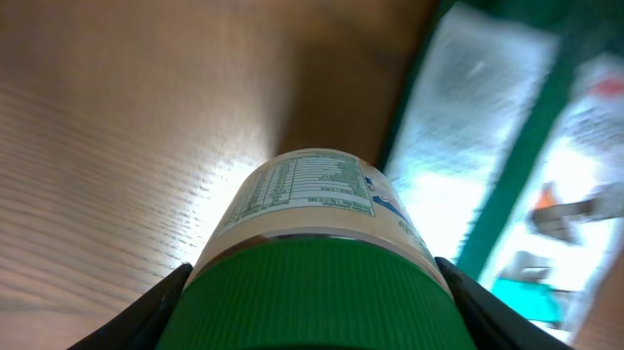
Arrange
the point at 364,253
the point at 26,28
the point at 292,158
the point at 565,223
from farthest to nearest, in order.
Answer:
the point at 565,223 > the point at 26,28 > the point at 292,158 > the point at 364,253

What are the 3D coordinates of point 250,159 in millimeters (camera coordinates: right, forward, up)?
(-31, 160, 8)

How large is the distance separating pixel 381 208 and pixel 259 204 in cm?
3.2

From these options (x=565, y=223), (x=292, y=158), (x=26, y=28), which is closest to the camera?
(x=292, y=158)

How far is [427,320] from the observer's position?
5.9 cm

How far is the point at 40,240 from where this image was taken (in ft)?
0.551

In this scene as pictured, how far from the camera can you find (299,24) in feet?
0.478

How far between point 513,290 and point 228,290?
0.549 ft

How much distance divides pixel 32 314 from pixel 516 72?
0.920 ft

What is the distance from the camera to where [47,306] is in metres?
0.177

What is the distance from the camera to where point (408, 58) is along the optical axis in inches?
5.94

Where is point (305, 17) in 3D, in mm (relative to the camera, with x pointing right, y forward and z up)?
(-3, 145, 72)

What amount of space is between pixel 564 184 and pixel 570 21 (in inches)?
2.94

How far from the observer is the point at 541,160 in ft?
0.502

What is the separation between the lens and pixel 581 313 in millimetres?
187

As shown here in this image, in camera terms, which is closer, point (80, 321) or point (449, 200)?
point (449, 200)

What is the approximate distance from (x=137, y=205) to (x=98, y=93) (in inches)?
2.26

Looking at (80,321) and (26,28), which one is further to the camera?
(80,321)

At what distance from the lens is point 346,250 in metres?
0.065

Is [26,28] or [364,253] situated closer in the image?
[364,253]

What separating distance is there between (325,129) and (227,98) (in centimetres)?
4.9

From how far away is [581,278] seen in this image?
0.566 feet

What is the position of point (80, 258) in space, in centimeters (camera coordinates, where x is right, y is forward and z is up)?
(-12.5, 17.1, -4.5)
